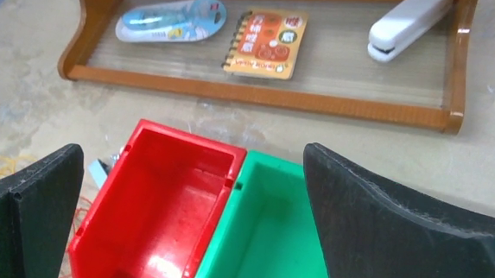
After going 300 millimeters forward, am I still short of the white stapler? True or false? false
How far must I translate sideways so my jaws align with the white stapler? 226 millimeters right
